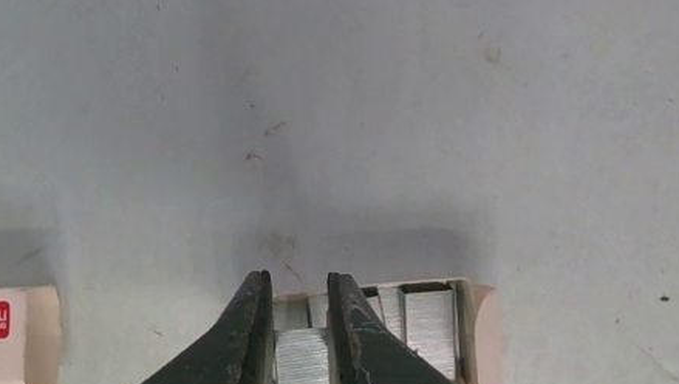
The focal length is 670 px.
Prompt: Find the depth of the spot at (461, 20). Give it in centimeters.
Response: 16.2 cm

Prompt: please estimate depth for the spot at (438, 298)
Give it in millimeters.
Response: 167 mm

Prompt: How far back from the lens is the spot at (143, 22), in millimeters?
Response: 158 mm

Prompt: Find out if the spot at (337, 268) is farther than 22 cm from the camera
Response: No

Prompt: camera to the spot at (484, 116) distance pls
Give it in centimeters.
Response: 16.6 cm

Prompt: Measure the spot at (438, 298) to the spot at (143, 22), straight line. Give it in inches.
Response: 3.9 in

